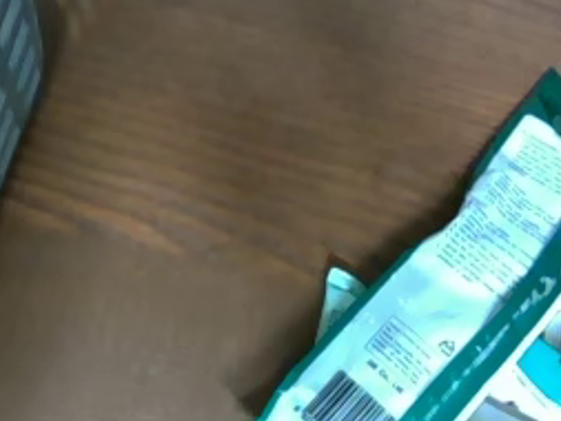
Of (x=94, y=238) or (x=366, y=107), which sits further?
(x=366, y=107)

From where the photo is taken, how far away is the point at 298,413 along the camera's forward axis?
13.32 inches

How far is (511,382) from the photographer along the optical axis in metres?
0.353

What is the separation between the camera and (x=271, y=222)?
40.2cm

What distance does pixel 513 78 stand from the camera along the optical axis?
1.443ft

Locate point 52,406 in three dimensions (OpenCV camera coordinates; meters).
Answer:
(-0.118, 0.101, 0.366)

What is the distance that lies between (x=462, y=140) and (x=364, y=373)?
158 millimetres

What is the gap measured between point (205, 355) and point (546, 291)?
0.180 meters

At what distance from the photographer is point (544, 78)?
44.0 centimetres

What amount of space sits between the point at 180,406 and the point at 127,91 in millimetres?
177

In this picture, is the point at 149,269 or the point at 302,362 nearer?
the point at 302,362

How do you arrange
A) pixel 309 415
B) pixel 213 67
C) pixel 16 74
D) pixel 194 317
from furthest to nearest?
1. pixel 213 67
2. pixel 194 317
3. pixel 309 415
4. pixel 16 74

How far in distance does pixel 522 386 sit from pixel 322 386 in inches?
3.95

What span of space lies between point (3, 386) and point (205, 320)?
0.358 ft

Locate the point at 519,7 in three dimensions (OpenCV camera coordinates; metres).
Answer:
(0.148, -0.125, 0.453)

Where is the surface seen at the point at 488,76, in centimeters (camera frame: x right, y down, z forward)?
(12.5, -8.0, 43.8)

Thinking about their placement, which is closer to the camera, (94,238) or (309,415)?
(309,415)

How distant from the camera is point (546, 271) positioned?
372 mm

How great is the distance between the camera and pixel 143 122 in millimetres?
408

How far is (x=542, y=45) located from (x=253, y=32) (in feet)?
0.582

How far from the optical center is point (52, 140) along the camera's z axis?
0.400m

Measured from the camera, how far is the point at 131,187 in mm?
398

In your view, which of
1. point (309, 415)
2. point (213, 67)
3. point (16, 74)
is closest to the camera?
point (16, 74)
